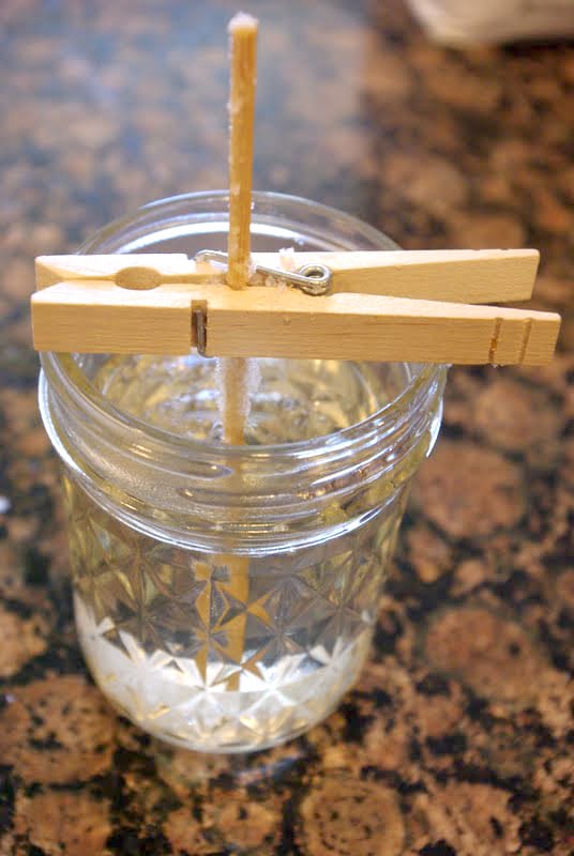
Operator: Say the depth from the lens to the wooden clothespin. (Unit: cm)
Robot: 28 cm
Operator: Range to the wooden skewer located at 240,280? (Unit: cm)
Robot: 28 cm
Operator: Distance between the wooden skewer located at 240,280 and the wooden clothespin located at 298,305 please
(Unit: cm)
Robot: 1 cm
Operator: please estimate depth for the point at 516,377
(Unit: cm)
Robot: 42 cm
